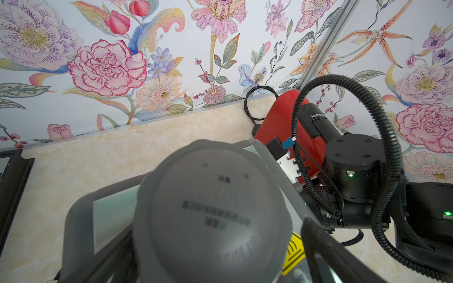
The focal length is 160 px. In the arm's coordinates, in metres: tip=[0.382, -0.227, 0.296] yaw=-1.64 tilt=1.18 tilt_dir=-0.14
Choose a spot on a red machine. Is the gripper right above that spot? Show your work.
Red machine: pixel (274, 122)
Where the gripper would land: (224, 227)
Gap right in the image ≈ 0.146 m
Gap up in the image ≈ 0.249 m
Image right, in the arm's axes = (cos(yaw), sin(yaw)) = (cos(-1.64), sin(-1.64)) = (-0.069, -0.998)
Image up, in the arm's axes = (-sin(yaw), cos(yaw)) = (0.998, -0.069)
Move = gap right × image right + gap up × image up = 0.146 × (-0.069, -0.998) + 0.249 × (0.998, -0.069) = (0.238, -0.163) m
Goal = tip + move = (0.382, -0.227) + (0.238, -0.163) = (0.620, -0.390) m
Length of the move = √(0.238² + (-0.163)²) = 0.288 m
Lined up (within 0.02 m)? 0.288 ≥ 0.02, so no
